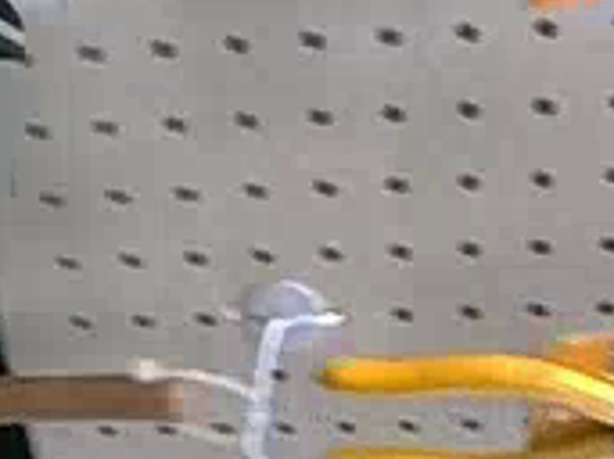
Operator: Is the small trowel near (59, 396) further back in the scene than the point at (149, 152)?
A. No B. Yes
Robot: A
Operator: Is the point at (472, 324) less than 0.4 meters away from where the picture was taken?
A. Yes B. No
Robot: A
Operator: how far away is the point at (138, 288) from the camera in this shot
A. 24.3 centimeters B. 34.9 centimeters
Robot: B
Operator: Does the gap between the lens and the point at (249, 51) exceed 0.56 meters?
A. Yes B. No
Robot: B
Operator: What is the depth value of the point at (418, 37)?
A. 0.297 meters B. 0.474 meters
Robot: A
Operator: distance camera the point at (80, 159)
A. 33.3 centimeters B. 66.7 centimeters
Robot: A
